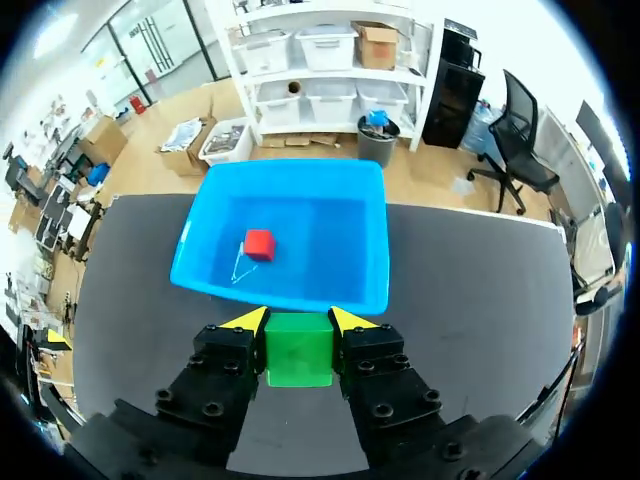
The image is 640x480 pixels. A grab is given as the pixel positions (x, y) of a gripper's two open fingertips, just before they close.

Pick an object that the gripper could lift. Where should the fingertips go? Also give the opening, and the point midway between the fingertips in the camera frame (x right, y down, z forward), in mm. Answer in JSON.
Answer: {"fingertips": [[257, 275], [267, 225]], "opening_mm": 70, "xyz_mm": [-58, 20, 265]}

